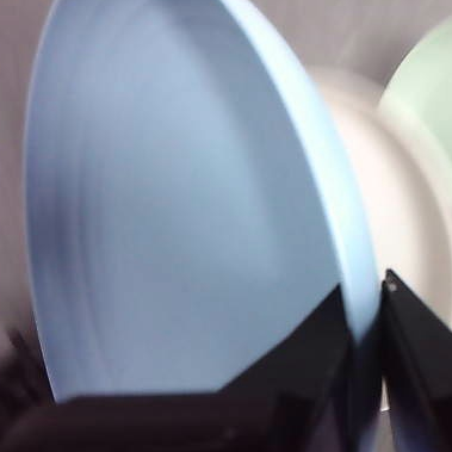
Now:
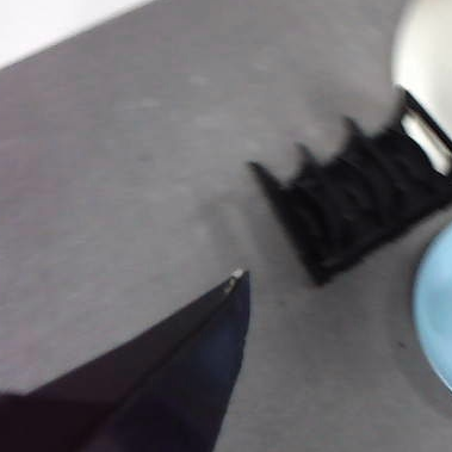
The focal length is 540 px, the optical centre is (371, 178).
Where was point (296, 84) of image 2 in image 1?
[12, 166]
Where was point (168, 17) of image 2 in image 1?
out of view
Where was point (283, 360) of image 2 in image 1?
out of view
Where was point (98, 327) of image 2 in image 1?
out of view
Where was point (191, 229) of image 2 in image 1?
out of view
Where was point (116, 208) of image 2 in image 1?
out of view
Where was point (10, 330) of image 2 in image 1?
out of view
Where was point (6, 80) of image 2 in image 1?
out of view
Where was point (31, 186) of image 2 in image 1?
out of view
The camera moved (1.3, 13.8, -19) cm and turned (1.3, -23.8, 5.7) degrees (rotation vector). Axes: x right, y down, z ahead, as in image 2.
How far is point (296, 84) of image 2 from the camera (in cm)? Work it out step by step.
In image 1: (12, 166)
Lens distortion: small
Without the rotation = (12, 166) rotated by (-1.3, 23.8, -5.7) degrees = (278, 199)
Disparity in y = 199 − 84 = 115 px
Pixels from centre = 199 − 178 = 21 px
Depth = (focal length × move down − pixels from centre × move ahead) / disparity = (540 × 13.8 − 21 × (-19)) / 115 = (7452 − (-399)) / 115 = 7851 / 115 = 68.3 cm
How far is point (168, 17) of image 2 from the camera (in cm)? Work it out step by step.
In image 1: out of view, so can't triangulate
Estimated depth ≈ 78.1 cm
